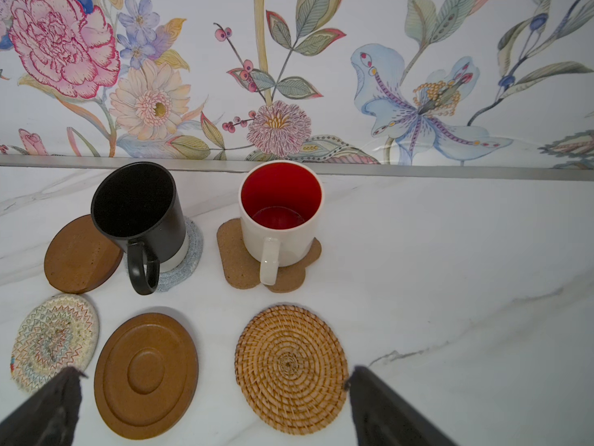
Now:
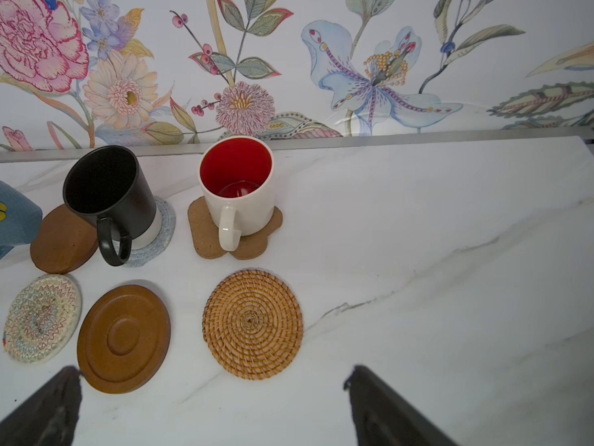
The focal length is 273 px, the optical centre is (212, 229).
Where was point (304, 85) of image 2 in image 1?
[345, 109]
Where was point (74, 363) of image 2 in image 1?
[90, 398]
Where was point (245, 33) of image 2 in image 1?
[291, 51]
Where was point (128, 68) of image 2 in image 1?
[161, 79]
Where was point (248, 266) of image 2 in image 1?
[284, 300]
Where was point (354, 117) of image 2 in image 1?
[395, 145]
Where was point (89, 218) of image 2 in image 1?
[118, 241]
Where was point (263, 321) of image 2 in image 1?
[303, 366]
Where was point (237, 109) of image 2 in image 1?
[270, 129]
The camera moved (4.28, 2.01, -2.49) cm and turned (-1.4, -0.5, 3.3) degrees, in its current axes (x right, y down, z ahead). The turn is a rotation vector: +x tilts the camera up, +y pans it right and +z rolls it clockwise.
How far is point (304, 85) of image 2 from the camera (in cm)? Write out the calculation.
In image 1: (345, 109)
Lens distortion: small, but non-square pixels can throw off triangulation
Depth ≈ 38.2 cm
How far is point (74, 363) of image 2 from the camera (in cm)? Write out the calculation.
In image 1: (90, 398)
Lens distortion: small, but non-square pixels can throw off triangulation
Depth ≈ 31.2 cm
